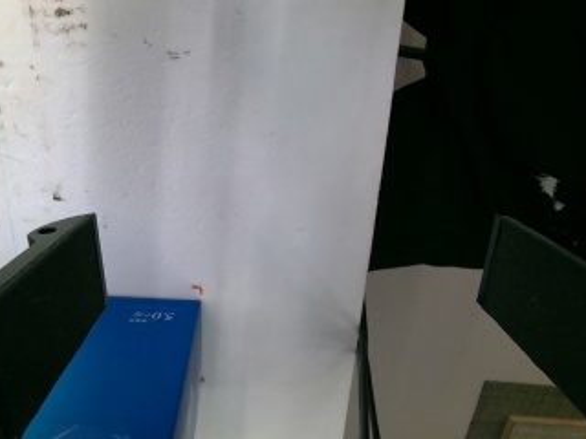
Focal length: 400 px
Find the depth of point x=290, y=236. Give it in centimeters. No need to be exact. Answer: 32 cm
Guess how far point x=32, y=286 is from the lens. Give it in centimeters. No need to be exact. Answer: 7 cm
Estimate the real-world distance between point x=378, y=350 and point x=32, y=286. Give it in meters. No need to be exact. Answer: 1.07 m
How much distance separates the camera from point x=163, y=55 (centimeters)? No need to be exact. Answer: 27 cm
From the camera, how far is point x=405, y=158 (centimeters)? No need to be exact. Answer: 40 cm
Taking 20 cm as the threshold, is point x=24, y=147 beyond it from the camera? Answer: Yes
